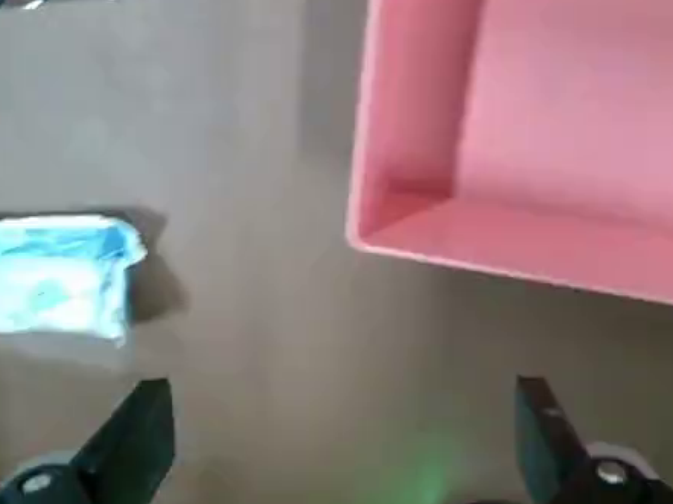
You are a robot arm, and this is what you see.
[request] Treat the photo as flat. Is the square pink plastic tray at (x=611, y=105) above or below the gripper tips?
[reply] above
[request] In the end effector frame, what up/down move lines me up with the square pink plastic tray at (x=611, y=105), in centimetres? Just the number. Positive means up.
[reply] 7.4
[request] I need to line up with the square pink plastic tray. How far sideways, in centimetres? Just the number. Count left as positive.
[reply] -18.9
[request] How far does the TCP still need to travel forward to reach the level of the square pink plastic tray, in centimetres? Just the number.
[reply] 32.1
